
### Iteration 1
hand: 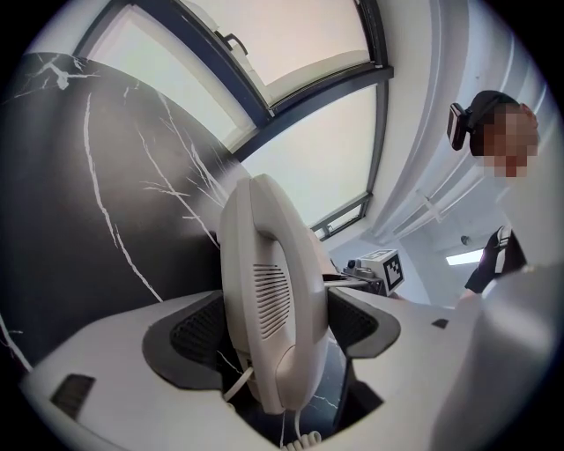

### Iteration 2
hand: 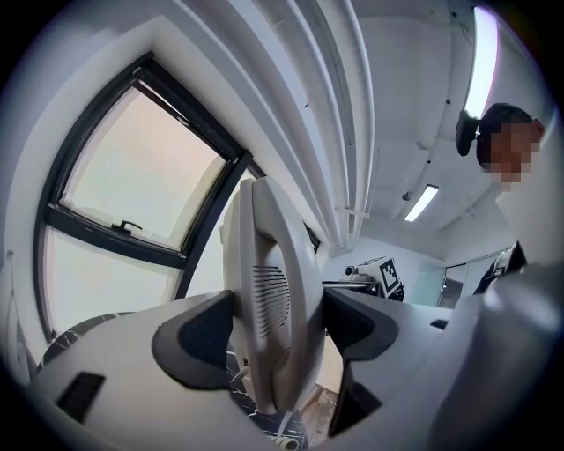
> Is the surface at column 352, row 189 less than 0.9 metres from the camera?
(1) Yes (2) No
(2) No
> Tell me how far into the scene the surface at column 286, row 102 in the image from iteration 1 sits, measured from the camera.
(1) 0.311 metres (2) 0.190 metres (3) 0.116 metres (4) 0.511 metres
(4) 0.511 metres
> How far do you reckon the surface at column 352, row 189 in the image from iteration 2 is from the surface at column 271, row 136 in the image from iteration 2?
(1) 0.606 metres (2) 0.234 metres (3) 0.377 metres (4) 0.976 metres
(4) 0.976 metres
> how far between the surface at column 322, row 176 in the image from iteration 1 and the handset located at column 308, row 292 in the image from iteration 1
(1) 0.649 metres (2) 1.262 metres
(2) 1.262 metres
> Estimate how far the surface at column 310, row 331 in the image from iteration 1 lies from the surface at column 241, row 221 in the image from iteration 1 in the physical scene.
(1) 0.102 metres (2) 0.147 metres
(1) 0.102 metres
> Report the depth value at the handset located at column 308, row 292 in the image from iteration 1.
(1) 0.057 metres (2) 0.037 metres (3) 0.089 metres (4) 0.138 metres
(3) 0.089 metres
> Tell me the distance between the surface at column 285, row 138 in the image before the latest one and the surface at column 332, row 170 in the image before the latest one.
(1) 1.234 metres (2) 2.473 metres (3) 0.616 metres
(3) 0.616 metres
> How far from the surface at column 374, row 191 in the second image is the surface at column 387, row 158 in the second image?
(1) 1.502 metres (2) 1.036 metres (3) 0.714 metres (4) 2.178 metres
(2) 1.036 metres
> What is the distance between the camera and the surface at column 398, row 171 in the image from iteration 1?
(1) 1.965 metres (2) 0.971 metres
(2) 0.971 metres
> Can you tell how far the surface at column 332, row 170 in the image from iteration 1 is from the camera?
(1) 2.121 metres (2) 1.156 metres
(2) 1.156 metres
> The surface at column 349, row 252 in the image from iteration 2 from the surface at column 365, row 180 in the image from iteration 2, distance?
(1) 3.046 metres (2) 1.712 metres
(1) 3.046 metres
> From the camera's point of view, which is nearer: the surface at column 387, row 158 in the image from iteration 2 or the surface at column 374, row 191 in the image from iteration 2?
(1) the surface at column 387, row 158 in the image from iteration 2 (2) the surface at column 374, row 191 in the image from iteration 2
(1) the surface at column 387, row 158 in the image from iteration 2
